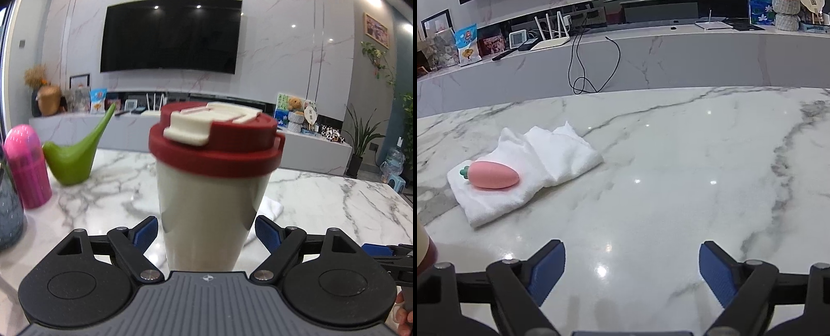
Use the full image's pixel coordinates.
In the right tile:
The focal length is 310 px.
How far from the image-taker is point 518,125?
0.424 meters

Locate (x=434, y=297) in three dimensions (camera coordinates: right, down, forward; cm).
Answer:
(-5.3, 3.6, 7.0)

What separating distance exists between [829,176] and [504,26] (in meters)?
1.910

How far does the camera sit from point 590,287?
18.9 centimetres

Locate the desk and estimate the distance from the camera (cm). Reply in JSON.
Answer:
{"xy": [721, 174], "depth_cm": 26.3}

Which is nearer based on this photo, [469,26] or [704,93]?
[704,93]

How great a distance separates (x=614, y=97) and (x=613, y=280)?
0.311 meters

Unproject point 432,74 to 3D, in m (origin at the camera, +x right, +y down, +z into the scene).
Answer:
(-1.294, -0.636, 1.756)

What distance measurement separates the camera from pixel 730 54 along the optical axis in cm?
126.9

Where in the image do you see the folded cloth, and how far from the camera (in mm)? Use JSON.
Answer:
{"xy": [539, 166], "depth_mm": 294}

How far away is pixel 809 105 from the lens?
347mm

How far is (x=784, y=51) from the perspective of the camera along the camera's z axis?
3.918ft

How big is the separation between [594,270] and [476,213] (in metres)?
0.125

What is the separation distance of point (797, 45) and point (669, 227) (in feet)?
4.376

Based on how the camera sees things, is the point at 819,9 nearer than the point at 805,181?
No

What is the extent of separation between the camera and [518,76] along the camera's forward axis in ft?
4.992

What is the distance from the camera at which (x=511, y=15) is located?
159.3 cm

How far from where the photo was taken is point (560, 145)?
31.9cm
